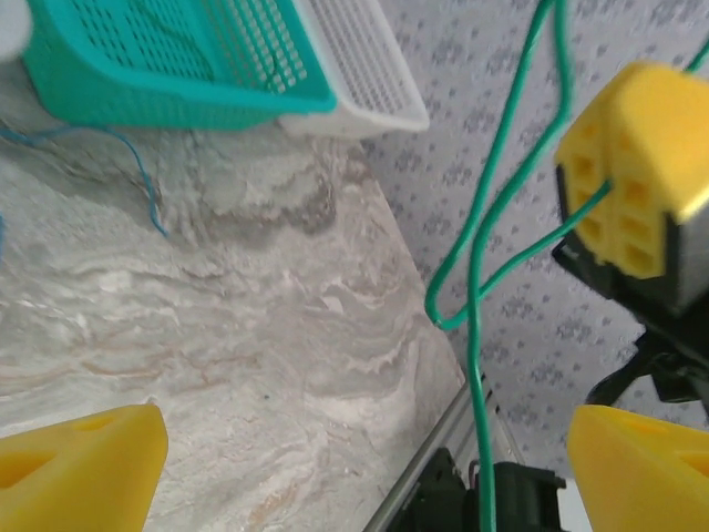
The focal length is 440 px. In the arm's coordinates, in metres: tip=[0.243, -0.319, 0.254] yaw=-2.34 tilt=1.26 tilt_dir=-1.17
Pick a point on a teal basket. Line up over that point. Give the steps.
Teal basket: pixel (156, 63)
Spot straight below the gripper: (0, 515)
Error right in the image ≈ -0.034 m (measured parallel to the ground, though from here the point appears right of the landing spot)
Error up in the image ≈ 0.362 m
Image right, in the arm's axes = (cos(yaw), sin(yaw)) = (cos(-2.34), sin(-2.34)) = (-0.696, -0.718)
Image up, in the arm's axes = (-sin(yaw), cos(yaw)) = (0.718, -0.696)
Move = error right × image right + error up × image up = -0.034 × (-0.696, -0.718) + 0.362 × (0.718, -0.696) = (0.284, -0.228) m
New position = tip + move = (0.243, -0.319) + (0.284, -0.228) = (0.527, -0.547) m
Distance to move = √(0.284² + (-0.228)²) = 0.364 m
Lined up before moving (within 0.02 m)? 0.364 ≥ 0.02, so no
